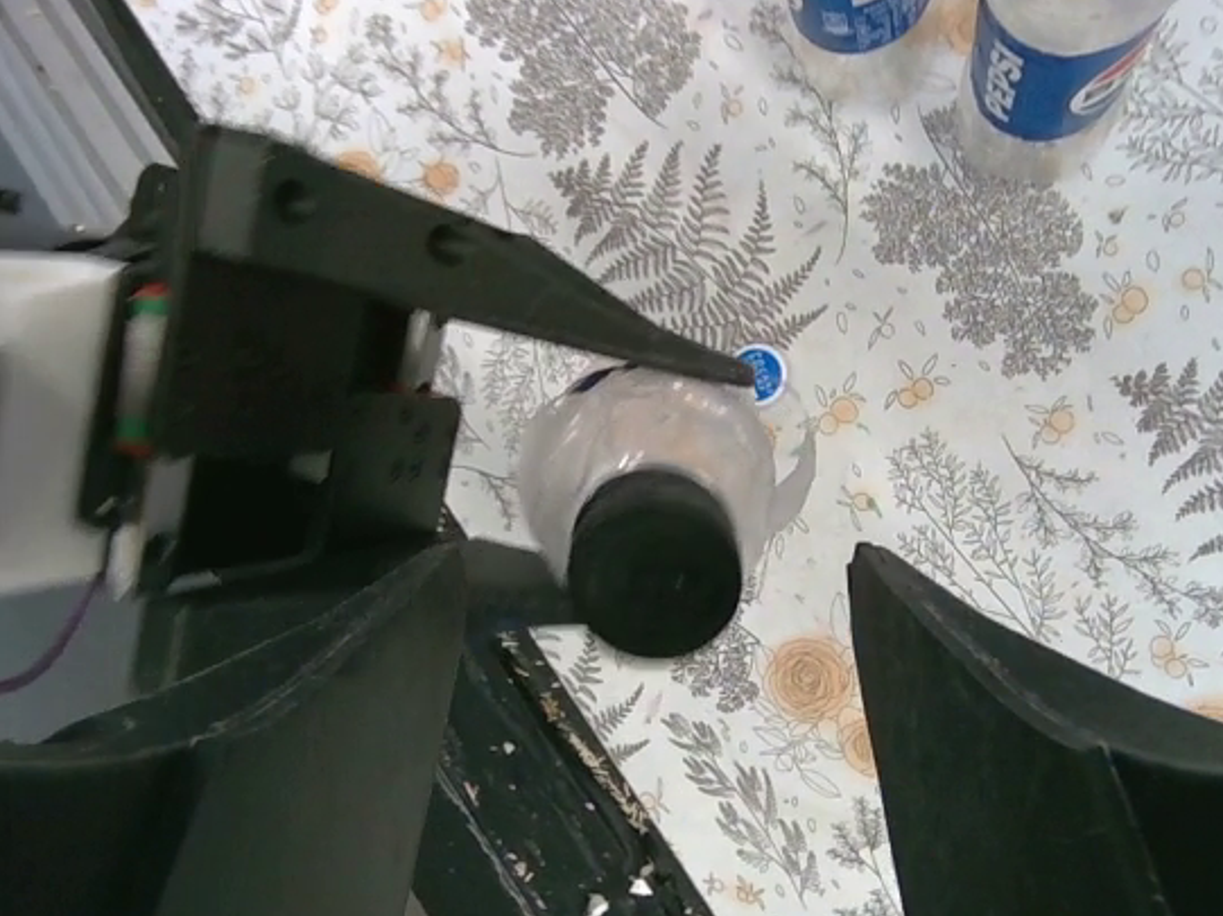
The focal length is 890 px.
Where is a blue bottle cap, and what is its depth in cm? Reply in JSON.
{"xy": [778, 374], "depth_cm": 40.9}
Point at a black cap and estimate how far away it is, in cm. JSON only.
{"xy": [656, 575], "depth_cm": 14.5}
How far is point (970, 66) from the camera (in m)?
0.330
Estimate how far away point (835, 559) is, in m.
0.416
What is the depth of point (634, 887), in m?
0.449
